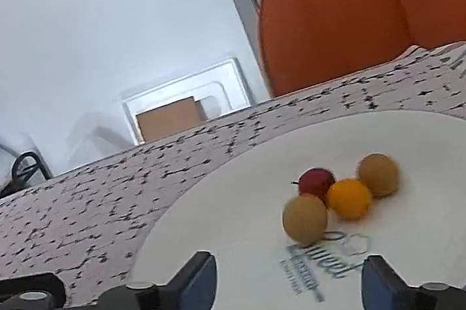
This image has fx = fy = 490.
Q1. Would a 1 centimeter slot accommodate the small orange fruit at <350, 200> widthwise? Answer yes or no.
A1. no

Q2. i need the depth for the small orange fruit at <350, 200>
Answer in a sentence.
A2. The distance between the lens and the small orange fruit at <350, 200> is 0.268 meters.

